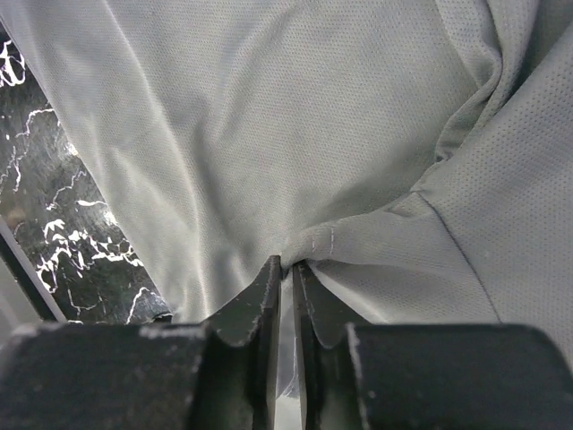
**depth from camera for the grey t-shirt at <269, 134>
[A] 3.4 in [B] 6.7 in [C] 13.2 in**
[B] 6.7 in

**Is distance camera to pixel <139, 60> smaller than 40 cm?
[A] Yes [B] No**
[A] Yes

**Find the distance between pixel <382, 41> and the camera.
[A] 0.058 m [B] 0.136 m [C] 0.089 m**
[B] 0.136 m

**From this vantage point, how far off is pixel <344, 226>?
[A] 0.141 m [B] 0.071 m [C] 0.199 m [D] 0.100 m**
[A] 0.141 m

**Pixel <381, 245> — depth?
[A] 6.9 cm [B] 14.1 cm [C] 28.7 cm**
[B] 14.1 cm

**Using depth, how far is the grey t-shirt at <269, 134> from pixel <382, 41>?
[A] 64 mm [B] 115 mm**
[A] 64 mm

